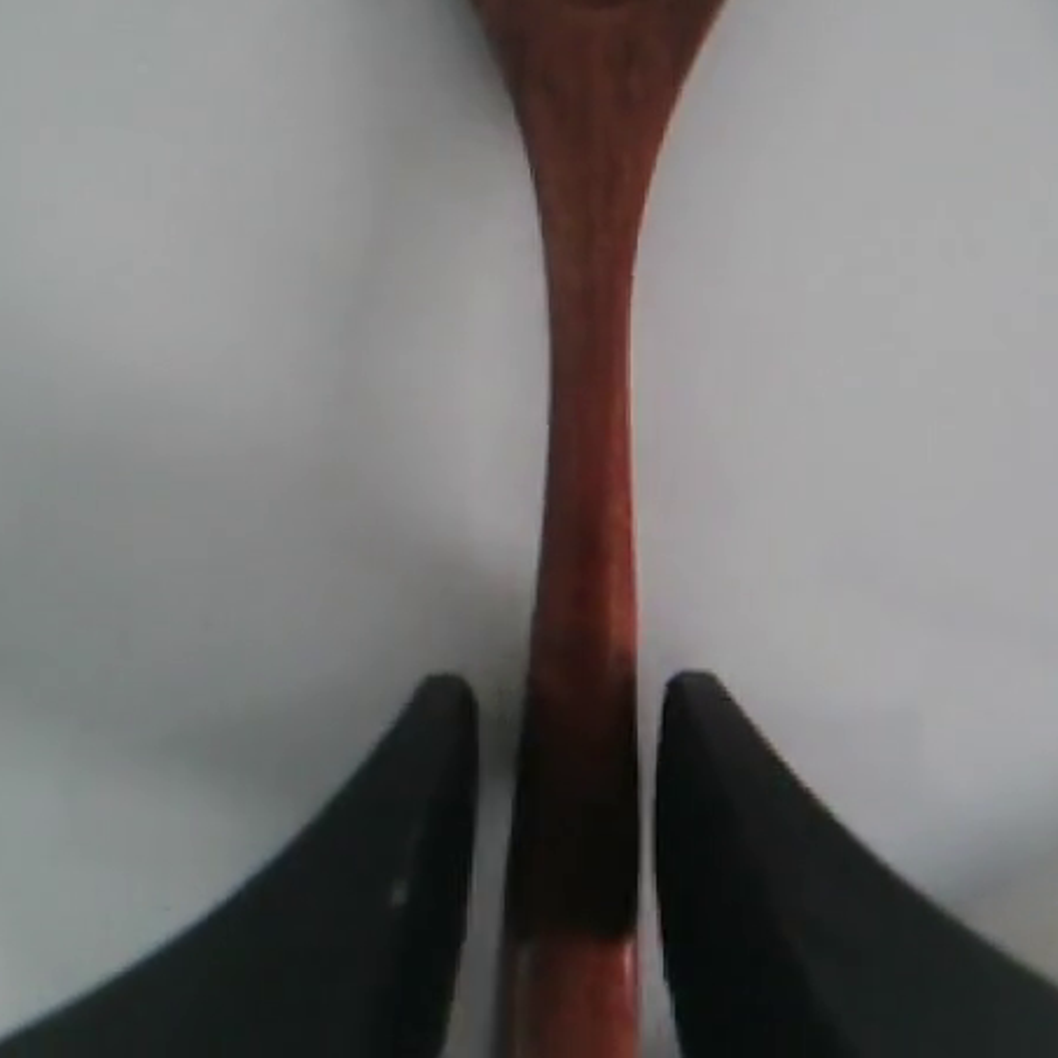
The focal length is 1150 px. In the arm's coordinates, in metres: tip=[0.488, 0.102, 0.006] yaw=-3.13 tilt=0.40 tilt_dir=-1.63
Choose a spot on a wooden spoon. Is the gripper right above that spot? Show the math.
Wooden spoon: pixel (599, 22)
Where the gripper would land: (571, 756)
Offset right in the image ≈ 0.001 m
Offset up in the image ≈ 0.077 m
Image right, in the arm's axes = (cos(yaw), sin(yaw)) = (cos(-3.13), sin(-3.13)) = (-1.000, -0.012)
Image up, in the arm's axes = (-sin(yaw), cos(yaw)) = (0.012, -1.000)
Move = offset right × image right + offset up × image up = 0.001 × (-1.000, -0.012) + 0.077 × (0.012, -1.000) = (0.000, -0.077) m
New position = tip + move = (0.488, 0.102) + (0.000, -0.077) = (0.488, 0.025) m
Distance to move = √(0.000² + (-0.077)²) = 0.077 m
Lined up (within 0.02 m)? 0.077 ≥ 0.02, so no
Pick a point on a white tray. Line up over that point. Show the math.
White tray: pixel (190, 330)
Where the gripper would land: (571, 756)
Offset right in the image ≈ -0.044 m
Offset up in the image ≈ 0.045 m
Image right, in the arm's axes = (cos(yaw), sin(yaw)) = (cos(-3.13), sin(-3.13)) = (-1.000, -0.012)
Image up, in the arm's axes = (-sin(yaw), cos(yaw)) = (0.012, -1.000)
Move = offset right × image right + offset up × image up = -0.044 × (-1.000, -0.012) + 0.045 × (0.012, -1.000) = (0.045, -0.044) m
New position = tip + move = (0.488, 0.102) + (0.045, -0.044) = (0.533, 0.058) m
Distance to move = √(0.045² + (-0.044)²) = 0.063 m
Lined up before moving (within 0.02 m)? 0.063 ≥ 0.02, so no
